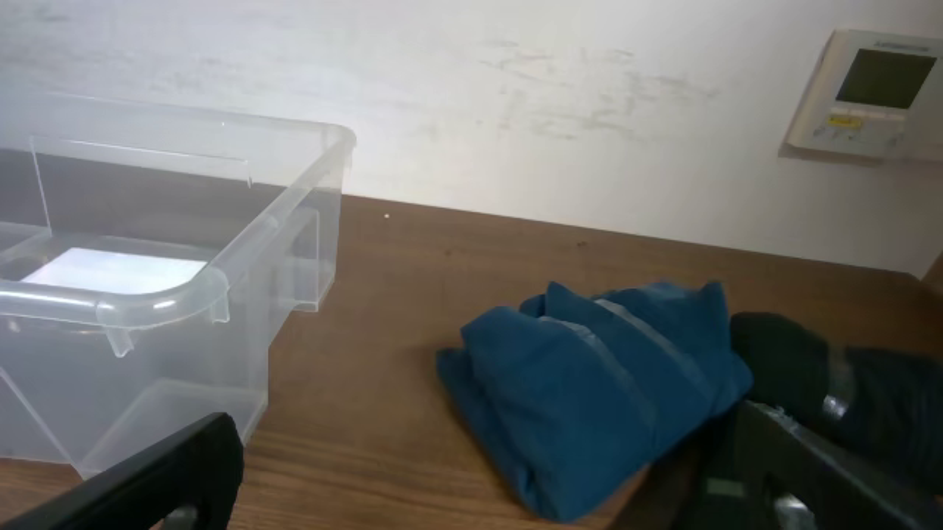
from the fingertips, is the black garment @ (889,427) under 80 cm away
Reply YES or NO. YES
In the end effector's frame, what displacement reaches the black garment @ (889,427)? right: 28.5 cm, down: 16.4 cm, forward: 17.6 cm
